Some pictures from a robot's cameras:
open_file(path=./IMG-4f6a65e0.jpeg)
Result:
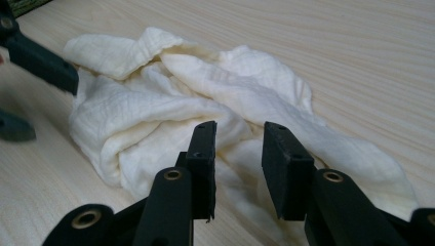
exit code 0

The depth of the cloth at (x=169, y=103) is 12.3cm.
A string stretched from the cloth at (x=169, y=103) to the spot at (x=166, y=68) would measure 7.5cm.
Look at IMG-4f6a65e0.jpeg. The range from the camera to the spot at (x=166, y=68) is 18.7cm.
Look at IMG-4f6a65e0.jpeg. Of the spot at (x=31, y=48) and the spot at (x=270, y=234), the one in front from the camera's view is the spot at (x=270, y=234).
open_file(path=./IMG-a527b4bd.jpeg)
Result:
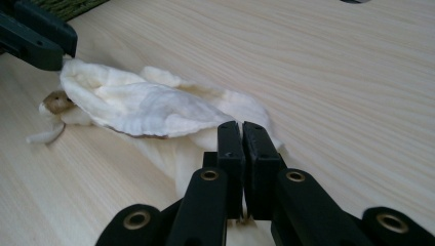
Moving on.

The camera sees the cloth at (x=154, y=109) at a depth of 12.8cm.
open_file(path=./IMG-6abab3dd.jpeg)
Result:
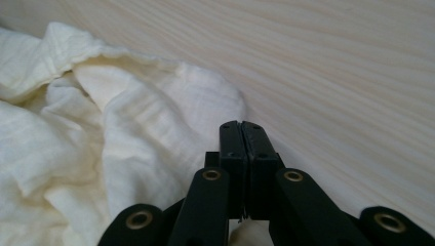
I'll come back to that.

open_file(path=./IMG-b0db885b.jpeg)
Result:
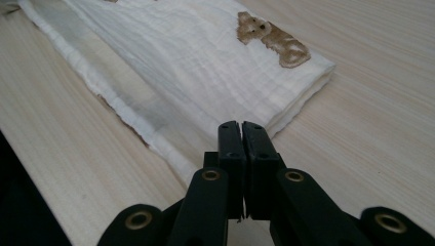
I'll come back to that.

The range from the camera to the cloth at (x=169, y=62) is 18.4cm.
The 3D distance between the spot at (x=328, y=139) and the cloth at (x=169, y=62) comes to 13.4cm.
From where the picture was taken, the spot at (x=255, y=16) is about 19.1cm away.
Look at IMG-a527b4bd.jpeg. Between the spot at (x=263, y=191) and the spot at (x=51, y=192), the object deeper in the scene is the spot at (x=51, y=192).
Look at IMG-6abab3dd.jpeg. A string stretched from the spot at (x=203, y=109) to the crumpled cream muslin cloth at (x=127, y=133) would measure 3.7cm.
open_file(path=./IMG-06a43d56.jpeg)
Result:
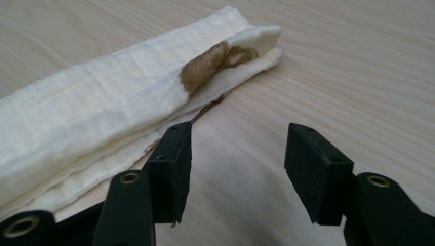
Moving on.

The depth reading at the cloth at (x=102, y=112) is 13.5cm.
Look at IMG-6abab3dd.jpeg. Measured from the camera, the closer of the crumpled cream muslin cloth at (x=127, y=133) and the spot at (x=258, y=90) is the crumpled cream muslin cloth at (x=127, y=133).
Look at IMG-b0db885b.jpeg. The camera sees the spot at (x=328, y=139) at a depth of 14.6cm.
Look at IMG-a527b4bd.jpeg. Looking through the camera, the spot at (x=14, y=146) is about 19.9cm away.
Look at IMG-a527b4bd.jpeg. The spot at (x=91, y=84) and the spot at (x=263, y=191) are 15.2cm apart.
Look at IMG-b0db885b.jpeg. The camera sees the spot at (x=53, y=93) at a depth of 17.3cm.
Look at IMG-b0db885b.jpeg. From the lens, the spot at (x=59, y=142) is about 15.0cm away.
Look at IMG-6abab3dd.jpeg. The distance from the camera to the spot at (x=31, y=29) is 17.2cm.
